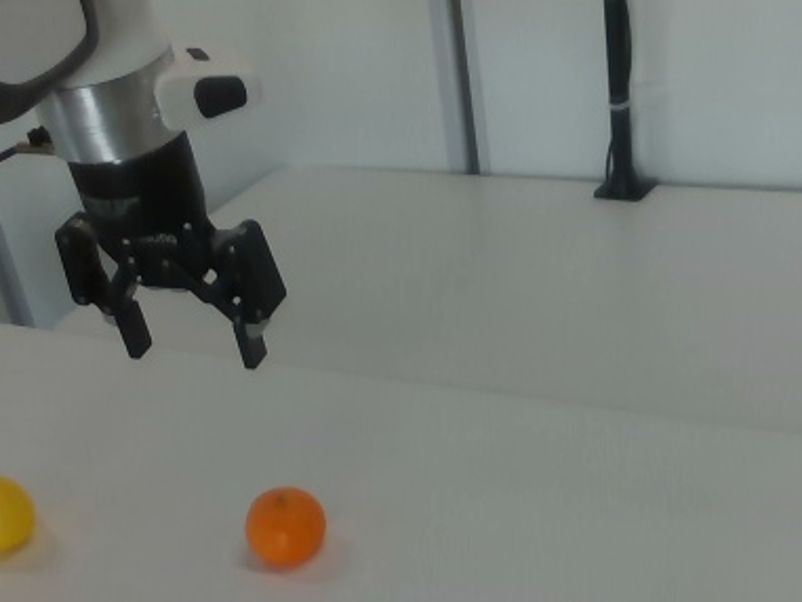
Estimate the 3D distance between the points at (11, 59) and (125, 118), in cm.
9.8
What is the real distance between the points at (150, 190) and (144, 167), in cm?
1.4
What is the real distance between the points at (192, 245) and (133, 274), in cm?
5.1
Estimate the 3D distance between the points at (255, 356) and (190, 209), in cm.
11.3
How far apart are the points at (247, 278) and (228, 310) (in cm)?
3.3
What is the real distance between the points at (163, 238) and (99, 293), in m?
0.086
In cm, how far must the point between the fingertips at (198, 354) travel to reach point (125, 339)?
5.2
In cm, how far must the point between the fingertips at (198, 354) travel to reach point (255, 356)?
5.2
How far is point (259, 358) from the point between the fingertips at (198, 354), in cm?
5.5
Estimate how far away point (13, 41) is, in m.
0.644
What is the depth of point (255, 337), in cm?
85.2
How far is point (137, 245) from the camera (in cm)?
82.7
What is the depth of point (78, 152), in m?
0.750
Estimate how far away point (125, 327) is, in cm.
88.2
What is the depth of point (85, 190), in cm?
77.9
